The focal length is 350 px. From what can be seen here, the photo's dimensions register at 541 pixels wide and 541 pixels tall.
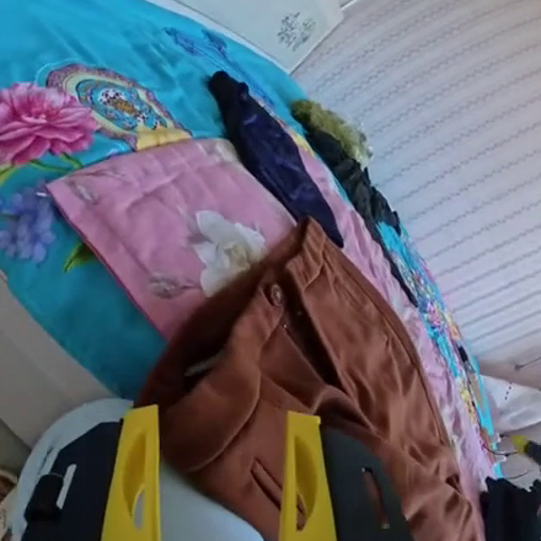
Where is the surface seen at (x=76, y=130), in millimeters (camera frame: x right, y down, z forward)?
(-175, -150, 306)

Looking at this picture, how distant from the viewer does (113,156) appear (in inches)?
12.38

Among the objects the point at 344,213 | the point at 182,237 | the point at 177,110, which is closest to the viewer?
the point at 182,237

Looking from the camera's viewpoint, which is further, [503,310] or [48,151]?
[503,310]

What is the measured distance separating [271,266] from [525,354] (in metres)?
2.70

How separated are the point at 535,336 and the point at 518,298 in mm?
336

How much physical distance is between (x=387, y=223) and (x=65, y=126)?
1404 mm

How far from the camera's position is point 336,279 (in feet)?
1.36

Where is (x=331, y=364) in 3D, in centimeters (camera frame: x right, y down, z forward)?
(5.8, 8.4, 31.4)

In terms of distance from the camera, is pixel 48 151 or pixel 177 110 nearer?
pixel 48 151

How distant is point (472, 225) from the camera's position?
2.09 metres

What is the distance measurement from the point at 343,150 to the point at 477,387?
148.9 centimetres

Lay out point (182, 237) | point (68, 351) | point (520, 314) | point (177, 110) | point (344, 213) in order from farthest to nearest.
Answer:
point (520, 314), point (344, 213), point (177, 110), point (182, 237), point (68, 351)

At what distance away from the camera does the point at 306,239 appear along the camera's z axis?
0.42 metres

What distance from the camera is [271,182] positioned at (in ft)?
1.79

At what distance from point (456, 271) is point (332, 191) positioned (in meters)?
1.68

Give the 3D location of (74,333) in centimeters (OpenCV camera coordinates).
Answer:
(-15.7, 4.2, 25.0)

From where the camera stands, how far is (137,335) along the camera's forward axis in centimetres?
26.6

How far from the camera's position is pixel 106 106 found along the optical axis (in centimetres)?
36.3

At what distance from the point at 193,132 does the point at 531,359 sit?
2765 mm

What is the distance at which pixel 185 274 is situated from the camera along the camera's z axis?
0.971ft

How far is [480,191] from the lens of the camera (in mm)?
2008

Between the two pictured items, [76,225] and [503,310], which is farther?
[503,310]
